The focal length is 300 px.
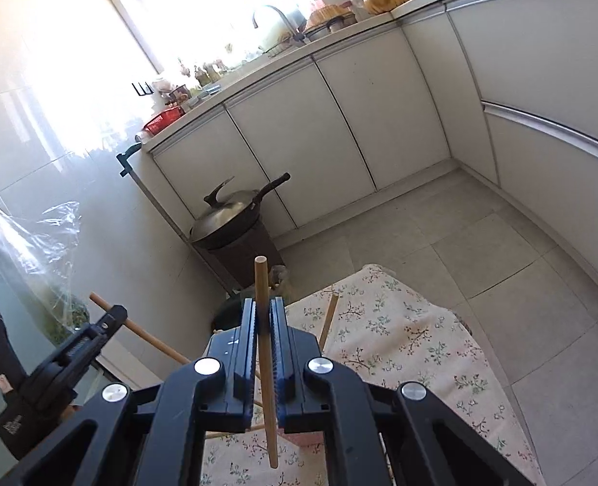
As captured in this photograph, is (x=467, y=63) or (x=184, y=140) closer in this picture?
(x=467, y=63)

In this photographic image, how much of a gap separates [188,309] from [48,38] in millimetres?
1274

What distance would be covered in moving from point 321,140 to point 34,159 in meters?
1.054

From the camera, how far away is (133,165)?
1.039 metres

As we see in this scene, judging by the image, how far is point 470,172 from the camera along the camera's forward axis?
1.149 metres

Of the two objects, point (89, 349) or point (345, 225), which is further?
point (345, 225)

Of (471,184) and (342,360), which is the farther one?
(471,184)

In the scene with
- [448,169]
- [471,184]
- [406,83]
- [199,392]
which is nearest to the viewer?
[199,392]

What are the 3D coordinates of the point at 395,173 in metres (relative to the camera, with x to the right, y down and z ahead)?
(0.442, -0.307, 1.276)

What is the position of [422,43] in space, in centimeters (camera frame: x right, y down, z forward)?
(49.1, -73.2, 86.7)

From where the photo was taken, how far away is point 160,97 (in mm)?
1471

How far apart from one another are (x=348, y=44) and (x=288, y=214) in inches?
31.31

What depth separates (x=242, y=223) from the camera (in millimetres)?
1058

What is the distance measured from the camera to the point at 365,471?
0.042 m

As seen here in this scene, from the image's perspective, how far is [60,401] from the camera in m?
0.128

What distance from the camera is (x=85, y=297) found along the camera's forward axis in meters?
0.617

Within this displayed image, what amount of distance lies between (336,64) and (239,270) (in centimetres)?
91.5

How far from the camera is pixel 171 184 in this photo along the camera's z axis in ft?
4.100

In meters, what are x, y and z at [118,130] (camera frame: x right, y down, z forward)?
(-0.737, -0.468, 1.006)

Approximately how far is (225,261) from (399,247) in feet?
2.246

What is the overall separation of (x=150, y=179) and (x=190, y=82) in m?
0.808

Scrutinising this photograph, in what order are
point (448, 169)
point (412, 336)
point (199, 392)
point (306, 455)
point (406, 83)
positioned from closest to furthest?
point (199, 392)
point (306, 455)
point (412, 336)
point (406, 83)
point (448, 169)

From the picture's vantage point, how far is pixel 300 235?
142.9 centimetres
